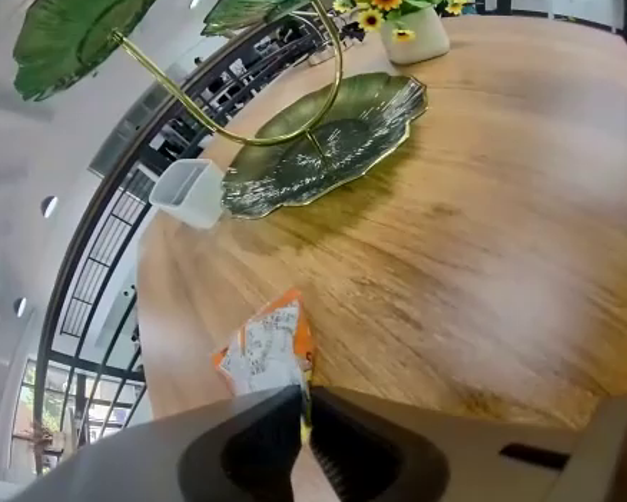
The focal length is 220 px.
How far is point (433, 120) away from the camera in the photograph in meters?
0.197

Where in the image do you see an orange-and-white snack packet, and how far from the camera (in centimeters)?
(264, 343), 12.8 centimeters

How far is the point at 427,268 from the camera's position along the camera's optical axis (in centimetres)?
13.1

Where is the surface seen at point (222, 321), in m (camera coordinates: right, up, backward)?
(-0.093, -0.070, -0.201)

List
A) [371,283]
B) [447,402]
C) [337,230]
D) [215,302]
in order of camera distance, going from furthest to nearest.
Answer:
1. [215,302]
2. [337,230]
3. [371,283]
4. [447,402]

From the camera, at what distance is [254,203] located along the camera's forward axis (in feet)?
0.699

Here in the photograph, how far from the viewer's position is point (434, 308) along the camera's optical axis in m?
0.116

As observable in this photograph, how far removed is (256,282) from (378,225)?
122mm

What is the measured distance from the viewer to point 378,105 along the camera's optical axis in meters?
0.225

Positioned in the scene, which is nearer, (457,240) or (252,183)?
(457,240)

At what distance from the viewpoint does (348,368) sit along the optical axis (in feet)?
0.401

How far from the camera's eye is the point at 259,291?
195mm

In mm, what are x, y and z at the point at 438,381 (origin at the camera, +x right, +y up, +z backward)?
(69, -67, -95)

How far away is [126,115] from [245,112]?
5.626m

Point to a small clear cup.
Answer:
(188, 190)

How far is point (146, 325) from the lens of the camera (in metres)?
0.297

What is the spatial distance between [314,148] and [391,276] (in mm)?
183

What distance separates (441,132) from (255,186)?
20.2 cm

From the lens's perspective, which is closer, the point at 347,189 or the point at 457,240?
the point at 457,240
